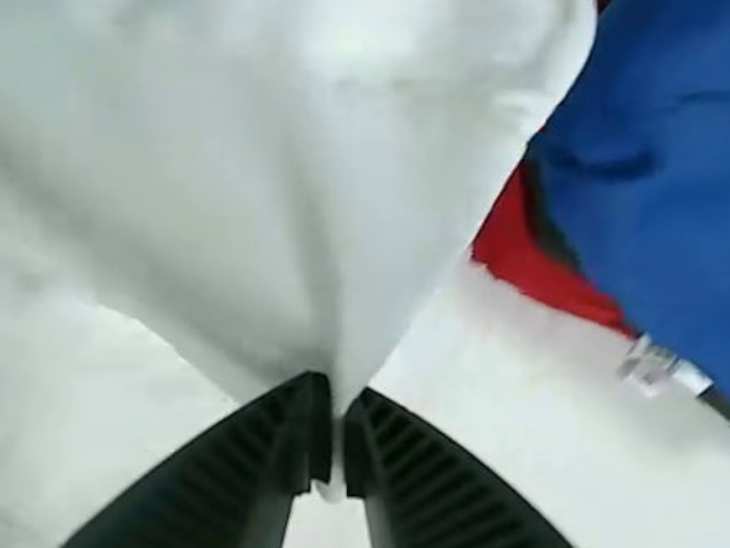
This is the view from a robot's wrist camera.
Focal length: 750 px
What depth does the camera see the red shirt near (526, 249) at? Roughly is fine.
About 9 inches.

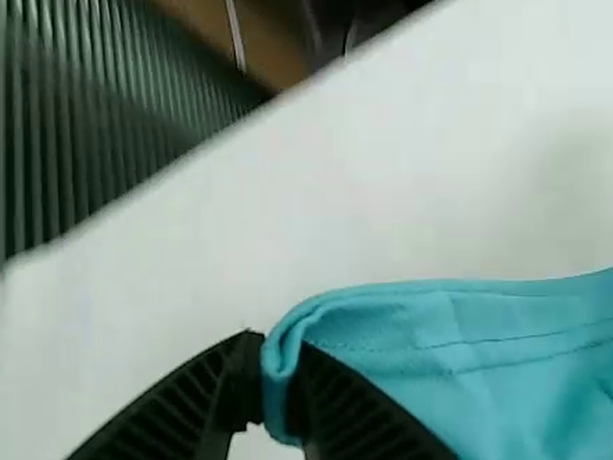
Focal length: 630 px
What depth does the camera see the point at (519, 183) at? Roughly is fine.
About 13 inches.

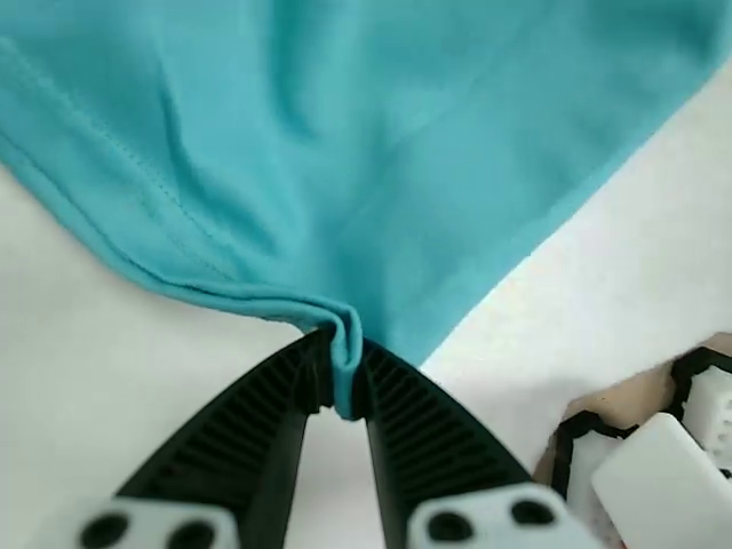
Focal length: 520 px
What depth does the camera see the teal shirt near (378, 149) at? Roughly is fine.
About 6 inches.

